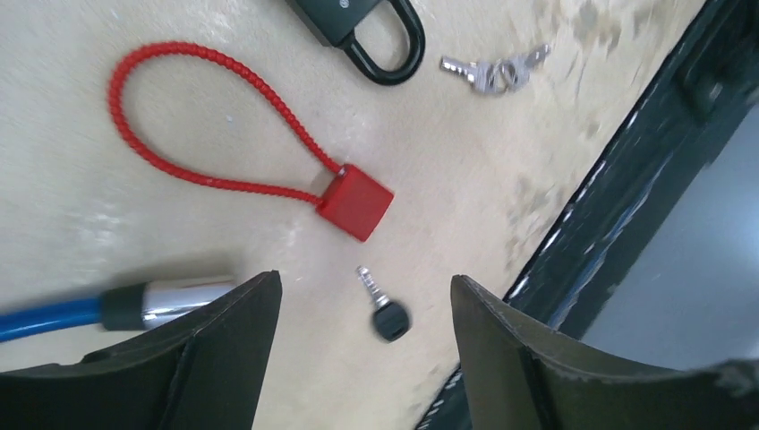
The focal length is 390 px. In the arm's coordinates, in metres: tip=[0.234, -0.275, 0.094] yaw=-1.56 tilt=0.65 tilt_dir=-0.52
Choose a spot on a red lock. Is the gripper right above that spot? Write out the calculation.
Red lock: pixel (355, 202)
Where the gripper would land: (319, 222)
Gap right in the image ≈ 0.016 m
Gap up in the image ≈ 0.016 m
Image right, in the arm's axes = (cos(yaw), sin(yaw)) = (cos(-1.56), sin(-1.56)) = (0.011, -1.000)
Image up, in the arm's axes = (-sin(yaw), cos(yaw)) = (1.000, 0.011)
Move = gap right × image right + gap up × image up = 0.016 × (0.011, -1.000) + 0.016 × (1.000, 0.011) = (0.016, -0.016) m
Target = tip + move = (0.234, -0.275) + (0.016, -0.016) = (0.250, -0.291) m
Distance to move = √(0.016² + (-0.016)²) = 0.023 m
Lined up (within 0.02 m)? 0.023 ≥ 0.02, so no
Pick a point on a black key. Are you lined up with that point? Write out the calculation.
Black key: pixel (387, 313)
Where the gripper would land: (319, 222)
Gap right in the image ≈ 0.042 m
Gap up in the image ≈ -0.067 m
Image right, in the arm's axes = (cos(yaw), sin(yaw)) = (cos(-1.56), sin(-1.56)) = (0.011, -1.000)
Image up, in the arm's axes = (-sin(yaw), cos(yaw)) = (1.000, 0.011)
Move = gap right × image right + gap up × image up = 0.042 × (0.011, -1.000) + (-0.067) × (1.000, 0.011) = (-0.067, -0.043) m
Target = tip + move = (0.234, -0.275) + (-0.067, -0.043) = (0.167, -0.318) m
Distance to move = √((-0.067)² + (-0.043)²) = 0.080 m
Lined up (within 0.02 m)? 0.080 ≥ 0.02, so no
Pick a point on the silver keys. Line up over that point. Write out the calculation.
Silver keys: pixel (493, 73)
Where the gripper would land: (319, 222)
Gap right in the image ≈ 0.110 m
Gap up in the image ≈ 0.085 m
Image right, in the arm's axes = (cos(yaw), sin(yaw)) = (cos(-1.56), sin(-1.56)) = (0.011, -1.000)
Image up, in the arm's axes = (-sin(yaw), cos(yaw)) = (1.000, 0.011)
Move = gap right × image right + gap up × image up = 0.110 × (0.011, -1.000) + 0.085 × (1.000, 0.011) = (0.086, -0.109) m
Target = tip + move = (0.234, -0.275) + (0.086, -0.109) = (0.320, -0.384) m
Distance to move = √(0.086² + (-0.109)²) = 0.139 m
Already lined up (within 0.02 m)? 0.139 ≥ 0.02, so no
